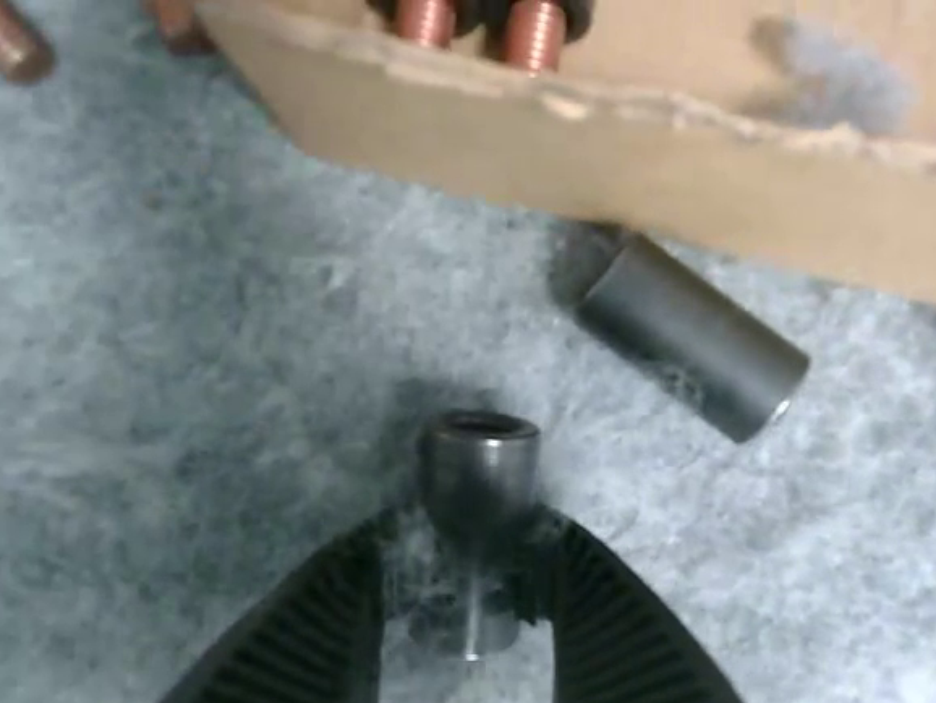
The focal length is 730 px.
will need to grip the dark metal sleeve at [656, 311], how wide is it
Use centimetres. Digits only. 1.7
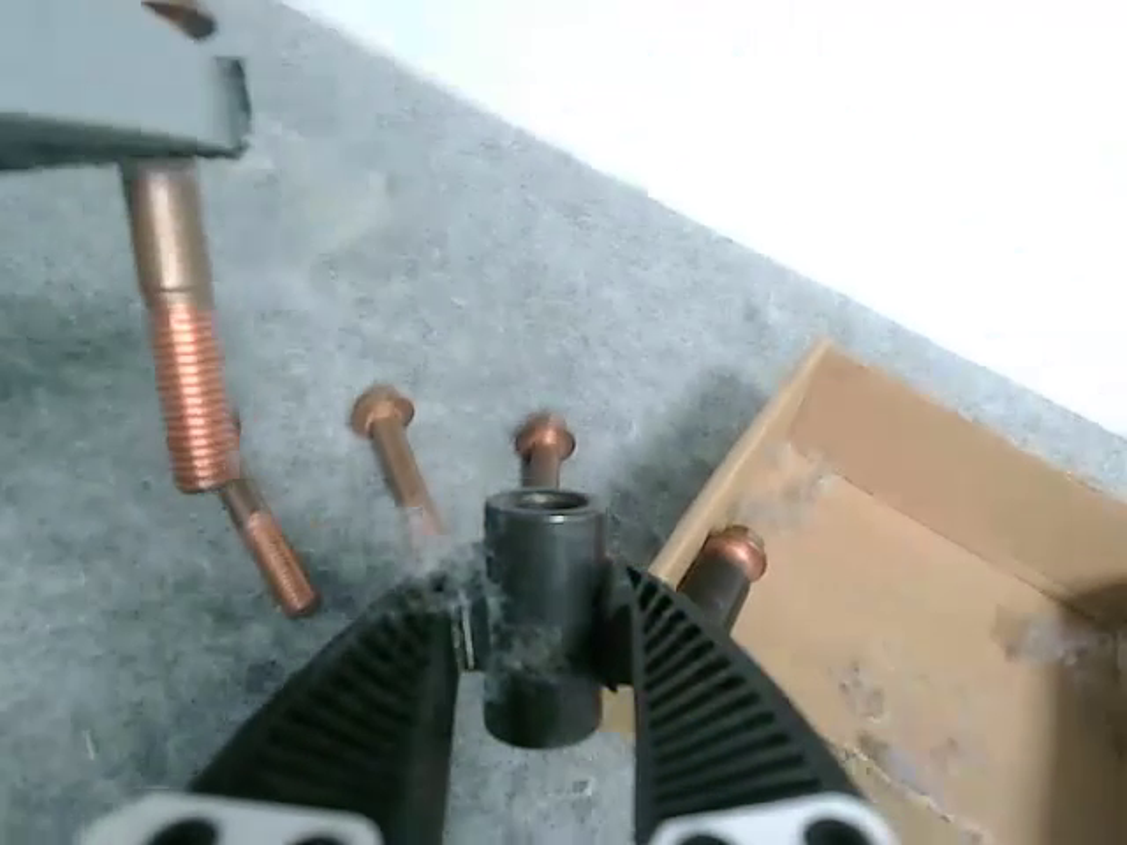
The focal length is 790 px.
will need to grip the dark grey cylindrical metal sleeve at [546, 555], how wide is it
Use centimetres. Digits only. 1.5
